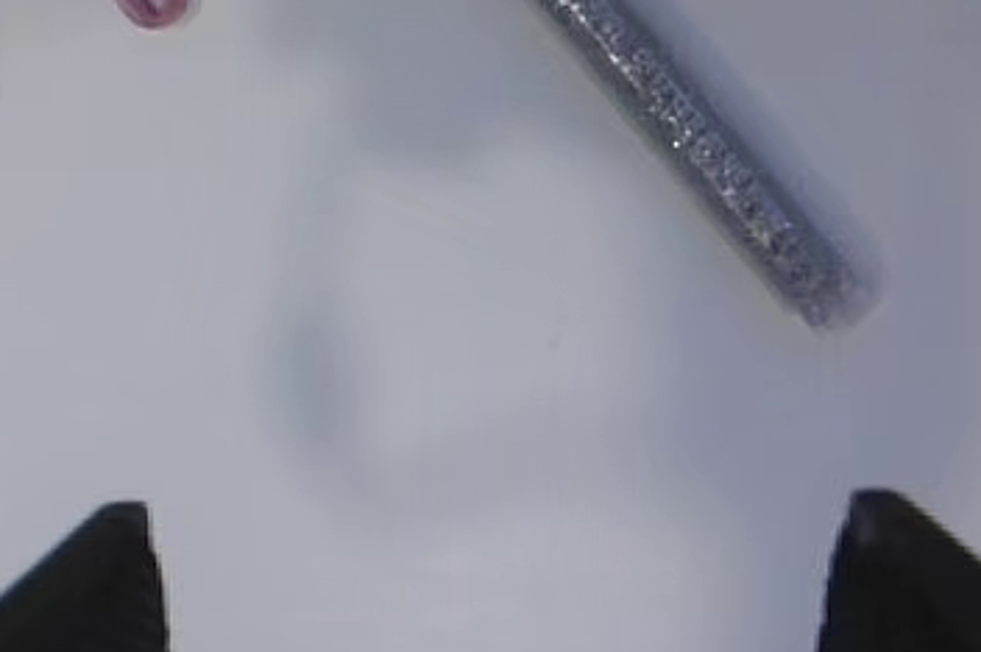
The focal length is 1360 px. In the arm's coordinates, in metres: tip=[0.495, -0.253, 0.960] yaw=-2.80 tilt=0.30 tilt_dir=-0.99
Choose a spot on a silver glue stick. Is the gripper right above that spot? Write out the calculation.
Silver glue stick: at (650, 73)
Spot straight below the gripper: (531, 264)
Gap right in the picture: about 0.024 m
Gap up in the picture: about 0.040 m
Picture right, in the arm's axes = (cos(yaw), sin(yaw)) = (cos(-2.80), sin(-2.80)) = (-0.942, -0.335)
Picture up, in the arm's axes = (-sin(yaw), cos(yaw)) = (0.335, -0.942)
Move = gap right * picture right + gap up * picture up = 0.024 * (-0.942, -0.335) + 0.040 * (0.335, -0.942) = (-0.009, -0.046) m
Goal = tip + move = (0.495, -0.253) + (-0.009, -0.046) = (0.486, -0.299) m
Distance to move = sqrt((-0.009)^2 + (-0.046)^2) = 0.047 m
Lined up (within 0.02 m)? 0.047 >= 0.02, so no
